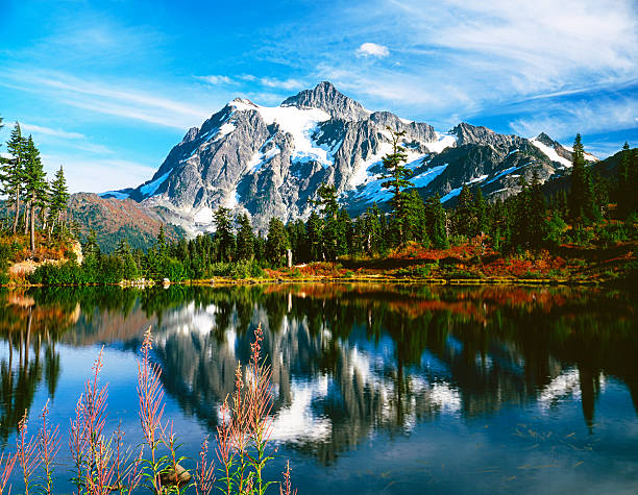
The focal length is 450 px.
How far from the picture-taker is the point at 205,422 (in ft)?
47.9

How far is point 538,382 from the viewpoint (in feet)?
58.9

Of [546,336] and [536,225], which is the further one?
[536,225]

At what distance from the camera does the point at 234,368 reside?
21406 millimetres

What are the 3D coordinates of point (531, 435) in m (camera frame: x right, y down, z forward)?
(6.09, 5.39, 13.01)

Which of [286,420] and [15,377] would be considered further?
[15,377]

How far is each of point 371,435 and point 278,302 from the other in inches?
1499

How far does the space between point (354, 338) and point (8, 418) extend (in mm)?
18331

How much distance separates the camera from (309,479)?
35.1ft

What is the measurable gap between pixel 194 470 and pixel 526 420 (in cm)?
1002

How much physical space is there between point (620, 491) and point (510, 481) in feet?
7.51

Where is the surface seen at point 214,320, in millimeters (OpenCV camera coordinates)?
(-8825, 6147, 38156)

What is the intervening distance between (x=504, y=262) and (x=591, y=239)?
45.3ft

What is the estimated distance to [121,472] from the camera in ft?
37.7

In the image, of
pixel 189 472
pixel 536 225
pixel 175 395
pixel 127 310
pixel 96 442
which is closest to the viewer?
pixel 96 442

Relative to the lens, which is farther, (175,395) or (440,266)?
(440,266)

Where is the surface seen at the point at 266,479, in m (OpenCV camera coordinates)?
(-1.25, 5.51, 10.73)

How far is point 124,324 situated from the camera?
36250 mm

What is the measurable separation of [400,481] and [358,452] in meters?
1.81

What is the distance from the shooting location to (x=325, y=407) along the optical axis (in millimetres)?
15625

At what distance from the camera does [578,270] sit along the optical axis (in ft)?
219

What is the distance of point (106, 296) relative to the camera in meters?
62.9

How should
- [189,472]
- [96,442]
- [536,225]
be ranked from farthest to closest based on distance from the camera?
[536,225] → [189,472] → [96,442]
